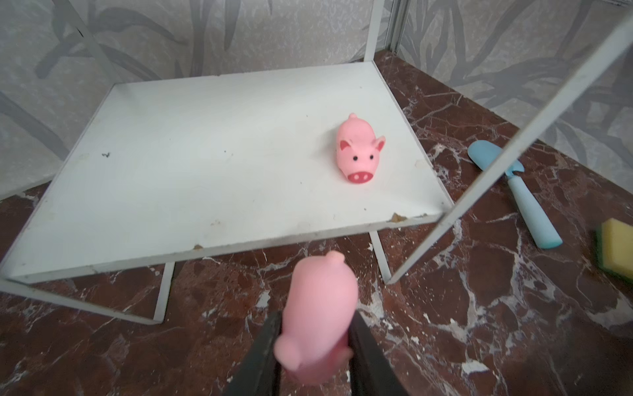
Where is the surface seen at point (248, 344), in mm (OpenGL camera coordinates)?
(-76, -156, -251)

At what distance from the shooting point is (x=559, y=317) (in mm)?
263

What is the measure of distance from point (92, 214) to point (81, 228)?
0.035ft

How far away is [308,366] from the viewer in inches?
3.25

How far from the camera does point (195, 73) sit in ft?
1.45

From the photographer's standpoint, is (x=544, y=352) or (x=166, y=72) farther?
(x=166, y=72)

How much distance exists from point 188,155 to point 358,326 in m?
0.17

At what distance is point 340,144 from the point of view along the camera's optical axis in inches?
6.02

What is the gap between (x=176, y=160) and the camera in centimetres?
18.0

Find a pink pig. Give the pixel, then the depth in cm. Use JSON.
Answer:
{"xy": [320, 294], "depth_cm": 8.3}

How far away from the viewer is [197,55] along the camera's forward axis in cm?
42.6

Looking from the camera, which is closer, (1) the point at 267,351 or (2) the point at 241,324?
(1) the point at 267,351

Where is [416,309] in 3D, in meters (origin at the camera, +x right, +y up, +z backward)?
(0.122, -0.128, -0.269)

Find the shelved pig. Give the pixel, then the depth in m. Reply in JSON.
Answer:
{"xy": [358, 151], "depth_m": 0.151}

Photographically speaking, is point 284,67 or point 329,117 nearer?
point 329,117

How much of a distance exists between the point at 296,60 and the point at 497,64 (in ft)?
1.49

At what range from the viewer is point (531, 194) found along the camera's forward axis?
0.33 meters

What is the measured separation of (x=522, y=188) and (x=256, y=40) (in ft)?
1.78

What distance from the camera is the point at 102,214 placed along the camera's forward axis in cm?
15.3
